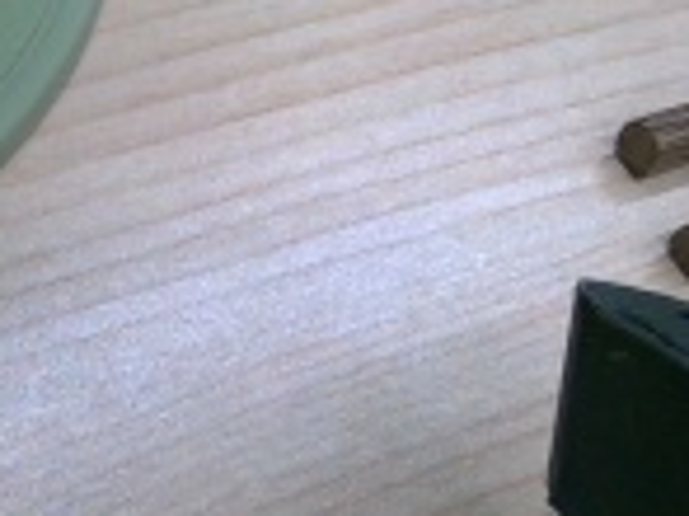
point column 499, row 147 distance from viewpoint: 14 centimeters
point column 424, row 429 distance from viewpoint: 12 centimeters
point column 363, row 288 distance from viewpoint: 13 centimeters
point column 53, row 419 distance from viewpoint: 11 centimeters
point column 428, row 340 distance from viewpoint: 12 centimeters
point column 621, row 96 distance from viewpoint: 15 centimeters
